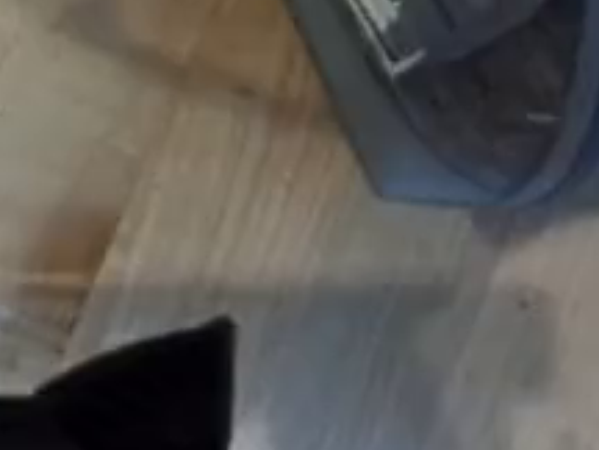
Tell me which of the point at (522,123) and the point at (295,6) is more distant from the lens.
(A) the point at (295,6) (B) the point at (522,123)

A

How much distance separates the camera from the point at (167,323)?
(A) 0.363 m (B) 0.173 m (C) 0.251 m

C

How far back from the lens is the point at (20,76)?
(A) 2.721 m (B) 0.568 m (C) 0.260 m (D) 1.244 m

C

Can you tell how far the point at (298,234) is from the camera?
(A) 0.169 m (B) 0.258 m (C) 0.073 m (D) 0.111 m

B

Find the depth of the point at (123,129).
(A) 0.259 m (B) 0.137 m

A

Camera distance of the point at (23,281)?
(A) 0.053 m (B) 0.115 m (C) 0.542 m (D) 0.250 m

D

